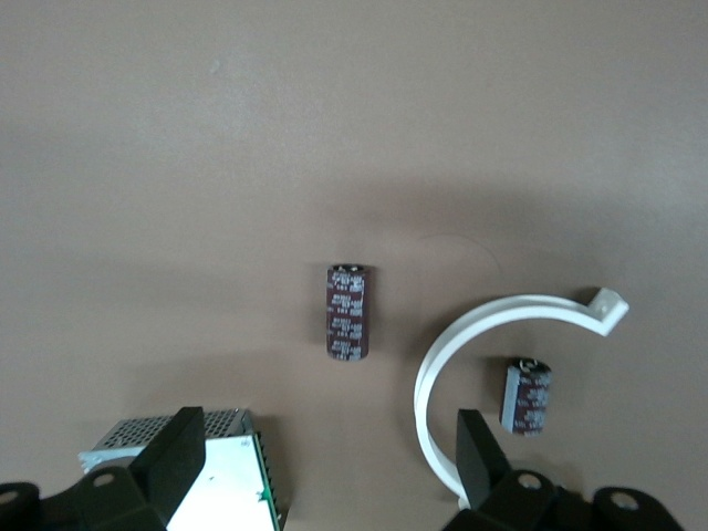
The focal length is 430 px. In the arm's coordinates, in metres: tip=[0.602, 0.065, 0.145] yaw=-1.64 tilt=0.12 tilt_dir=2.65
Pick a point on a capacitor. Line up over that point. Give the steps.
Capacitor: pixel (522, 417)
Going straight down, the gripper lands at: (350, 328)
Offset right in the image ~ 0.116 m
Offset up in the image ~ -0.065 m
Image right, in the arm's axes = (cos(yaw), sin(yaw)) = (cos(-1.64), sin(-1.64)) = (-0.069, -0.998)
Image up, in the arm's axes = (-sin(yaw), cos(yaw)) = (0.998, -0.069)
Move = offset right * image right + offset up * image up = 0.116 * (-0.069, -0.998) + (-0.065) * (0.998, -0.069) = (-0.073, -0.111) m
New position = tip + move = (0.602, 0.065) + (-0.073, -0.111) = (0.529, -0.046) m
Distance to move = sqrt((-0.073)**2 + (-0.111)**2) = 0.133 m
Lined up to begin with (within 0.02 m)? 0.133 >= 0.02, so no
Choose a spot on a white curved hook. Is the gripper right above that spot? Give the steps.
White curved hook: pixel (601, 315)
Going straight down, the gripper lands at: (350, 328)
Offset right in the image ~ 0.166 m
Offset up in the image ~ 0.004 m
Image right, in the arm's axes = (cos(yaw), sin(yaw)) = (cos(-1.64), sin(-1.64)) = (-0.069, -0.998)
Image up, in the arm's axes = (-sin(yaw), cos(yaw)) = (0.998, -0.069)
Move = offset right * image right + offset up * image up = 0.166 * (-0.069, -0.998) + 0.004 * (0.998, -0.069) = (-0.007, -0.166) m
New position = tip + move = (0.602, 0.065) + (-0.007, -0.166) = (0.595, -0.101) m
Distance to move = sqrt((-0.007)**2 + (-0.166)**2) = 0.166 m
Lined up (within 0.02 m)? 0.166 >= 0.02, so no
